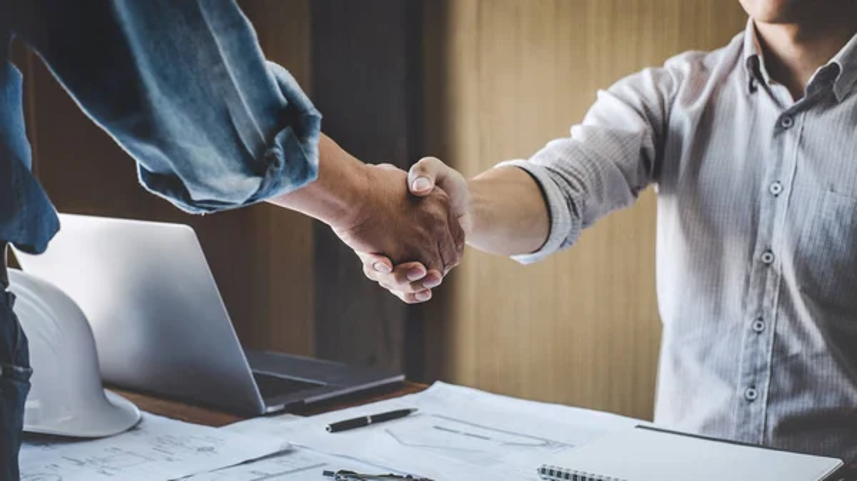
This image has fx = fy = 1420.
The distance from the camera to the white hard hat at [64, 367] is 1567 mm.
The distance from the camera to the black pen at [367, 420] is 1589 mm.
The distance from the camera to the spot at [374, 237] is 1630 mm.
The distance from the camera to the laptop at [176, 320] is 1652 mm.
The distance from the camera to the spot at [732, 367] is 1854 mm.
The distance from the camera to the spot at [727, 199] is 1872 mm.
